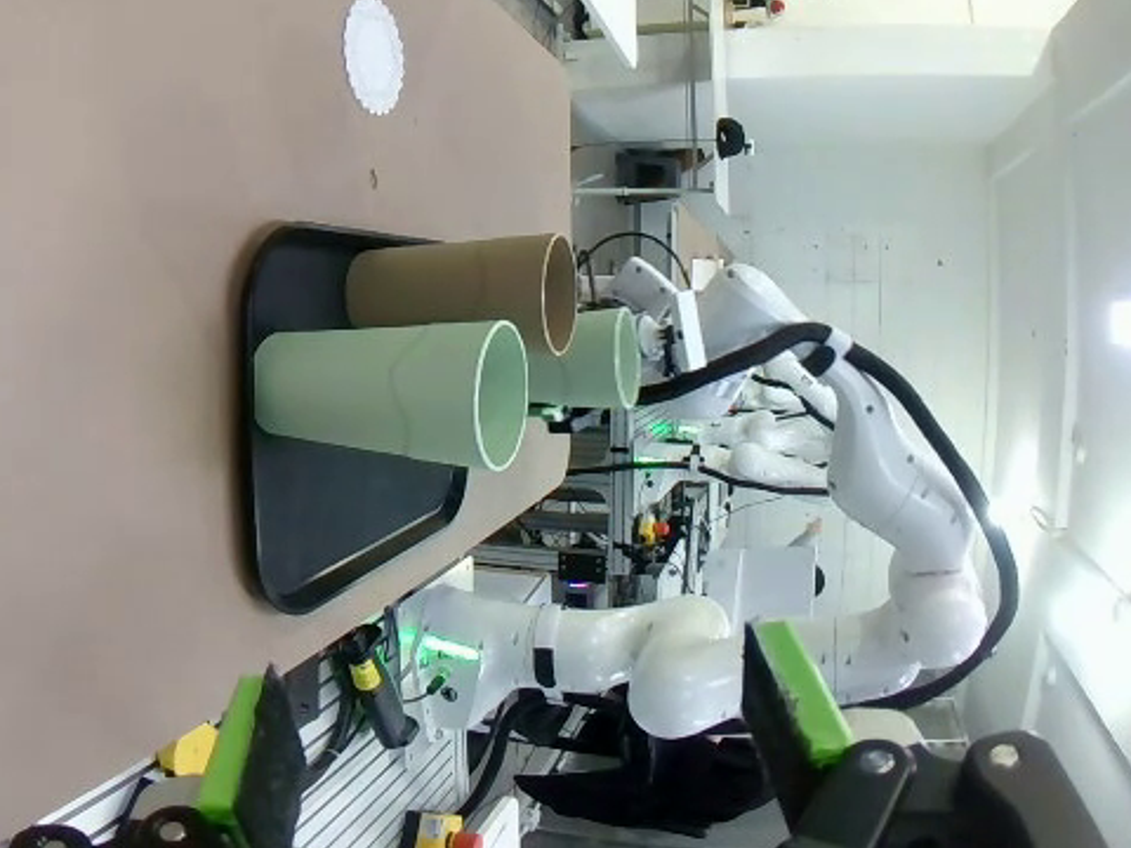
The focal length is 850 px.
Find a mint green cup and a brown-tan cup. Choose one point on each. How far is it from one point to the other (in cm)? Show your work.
Mint green cup: at (599, 371), depth ≈ 63.4 cm
Brown-tan cup: at (488, 279), depth ≈ 56.1 cm
Offset in the image plane ≈ 10.1 cm
Depth offset = 63.4 - 56.1 = 7.3 cm
Distance = √(offset in the image plane² + depth offset²) = √(10.1² + 7.3²) = 12.5 cm
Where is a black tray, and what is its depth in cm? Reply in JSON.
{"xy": [333, 512], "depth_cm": 60.6}
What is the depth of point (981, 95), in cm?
381.9
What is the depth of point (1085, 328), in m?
3.373
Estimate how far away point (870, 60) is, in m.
3.778
